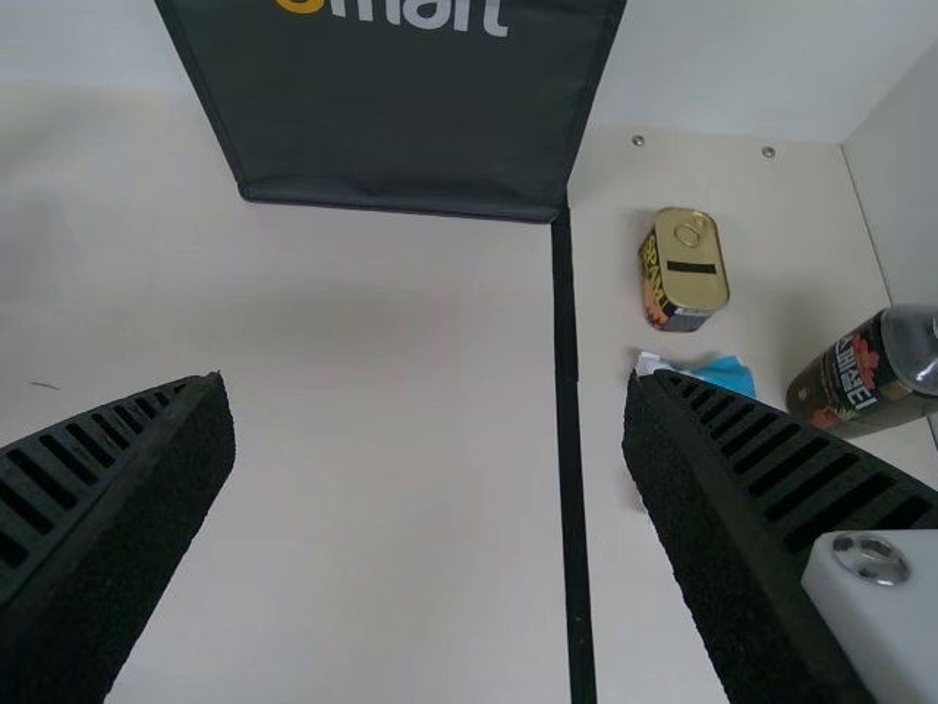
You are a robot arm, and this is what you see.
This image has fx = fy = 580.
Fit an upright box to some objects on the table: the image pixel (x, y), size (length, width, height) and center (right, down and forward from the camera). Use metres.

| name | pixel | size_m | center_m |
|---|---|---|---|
| yellow tin can | [682, 264] | [0.100, 0.062, 0.046] | [0.177, -0.065, 0.493] |

